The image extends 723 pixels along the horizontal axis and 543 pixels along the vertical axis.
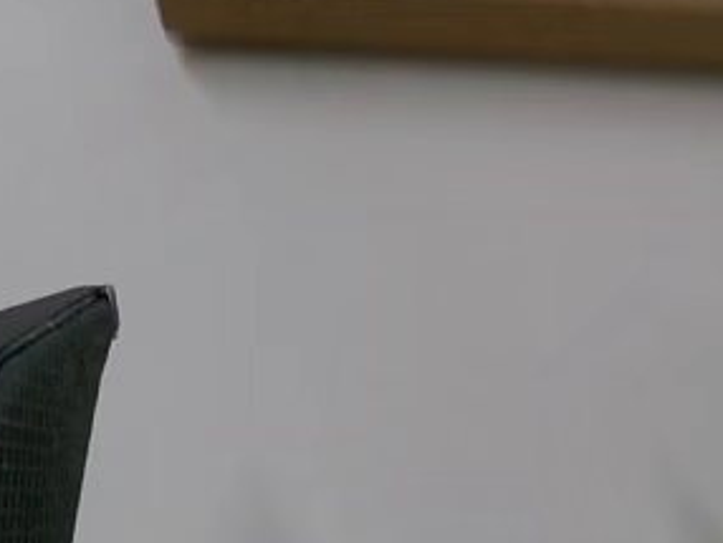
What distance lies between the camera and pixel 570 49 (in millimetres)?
238

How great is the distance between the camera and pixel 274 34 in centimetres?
24.1

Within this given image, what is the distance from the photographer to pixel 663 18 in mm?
228

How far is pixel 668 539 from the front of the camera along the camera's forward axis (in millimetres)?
176
